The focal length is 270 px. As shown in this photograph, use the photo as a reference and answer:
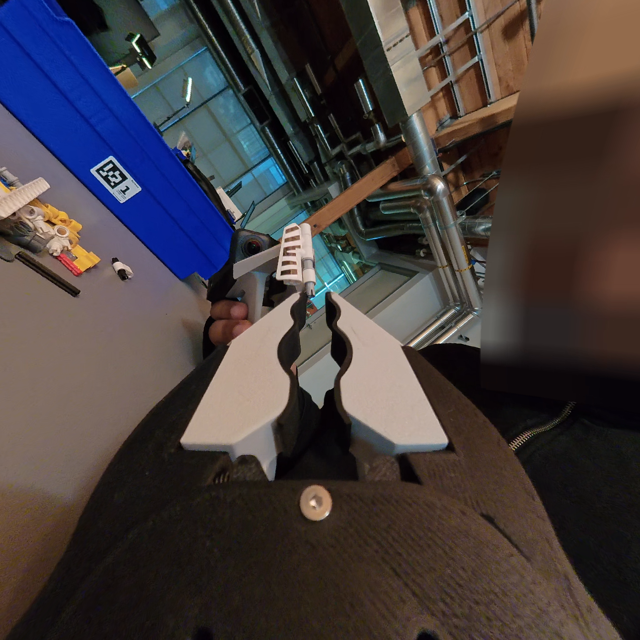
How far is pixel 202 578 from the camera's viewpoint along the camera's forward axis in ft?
0.14

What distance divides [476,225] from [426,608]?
119.73 inches

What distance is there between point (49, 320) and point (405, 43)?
305.1 centimetres

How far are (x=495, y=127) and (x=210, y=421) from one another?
2.96 meters

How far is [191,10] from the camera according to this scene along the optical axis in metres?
4.37

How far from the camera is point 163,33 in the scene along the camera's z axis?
15.240ft

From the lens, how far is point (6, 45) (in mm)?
242

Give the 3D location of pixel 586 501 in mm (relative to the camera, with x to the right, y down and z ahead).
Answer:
(176, 120, 177)

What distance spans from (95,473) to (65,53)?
1.236ft

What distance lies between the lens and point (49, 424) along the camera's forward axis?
0.330 ft

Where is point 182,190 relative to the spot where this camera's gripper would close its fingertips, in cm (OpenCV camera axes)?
(-16.9, -14.5, 17.8)

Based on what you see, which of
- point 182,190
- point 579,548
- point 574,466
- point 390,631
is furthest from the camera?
point 182,190

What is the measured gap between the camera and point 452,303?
10.597 ft

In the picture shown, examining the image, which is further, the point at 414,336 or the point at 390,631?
the point at 414,336

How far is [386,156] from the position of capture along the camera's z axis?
11.558 ft

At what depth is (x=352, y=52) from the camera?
9.819 ft

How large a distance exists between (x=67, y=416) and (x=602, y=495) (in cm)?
30.6

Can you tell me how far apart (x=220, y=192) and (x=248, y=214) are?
53.3cm

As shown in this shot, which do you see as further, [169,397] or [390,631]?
[169,397]

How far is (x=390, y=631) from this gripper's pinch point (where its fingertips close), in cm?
12.9

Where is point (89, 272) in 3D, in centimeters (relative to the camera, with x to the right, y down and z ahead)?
(-16.7, -3.4, 19.4)

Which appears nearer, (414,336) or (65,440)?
(65,440)

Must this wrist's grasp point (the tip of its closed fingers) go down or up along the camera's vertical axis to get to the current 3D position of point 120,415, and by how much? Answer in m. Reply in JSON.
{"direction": "down", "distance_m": 0.061}

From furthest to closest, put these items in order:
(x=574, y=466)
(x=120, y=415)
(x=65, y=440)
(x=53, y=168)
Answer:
(x=53, y=168) > (x=574, y=466) > (x=120, y=415) > (x=65, y=440)

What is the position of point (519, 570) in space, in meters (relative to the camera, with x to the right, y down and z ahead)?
(0.031, 0.039, 0.042)

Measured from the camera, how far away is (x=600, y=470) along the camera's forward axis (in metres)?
0.19

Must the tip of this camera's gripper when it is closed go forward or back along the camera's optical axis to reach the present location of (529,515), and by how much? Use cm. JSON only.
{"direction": "back", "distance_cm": 10.0}
